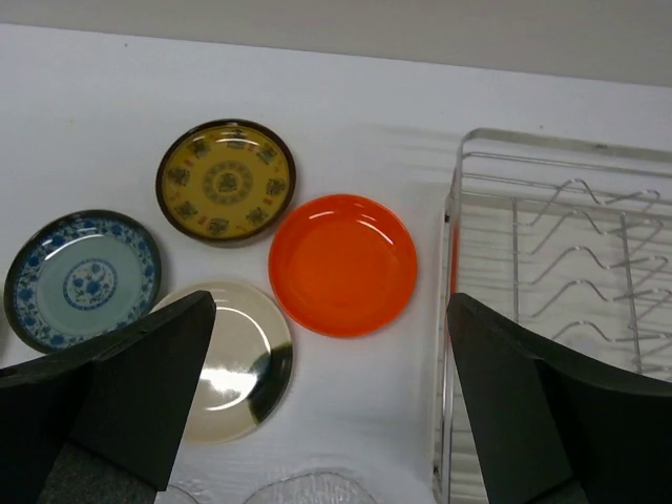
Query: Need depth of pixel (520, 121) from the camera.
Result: Roughly 50.6 centimeters from the viewpoint.
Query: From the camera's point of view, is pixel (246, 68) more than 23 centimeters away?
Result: yes
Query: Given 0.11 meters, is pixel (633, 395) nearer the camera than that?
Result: yes
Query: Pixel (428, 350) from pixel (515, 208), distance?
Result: It comes to 18.9 centimeters.
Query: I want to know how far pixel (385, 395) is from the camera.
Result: 39.6 centimeters, roughly.
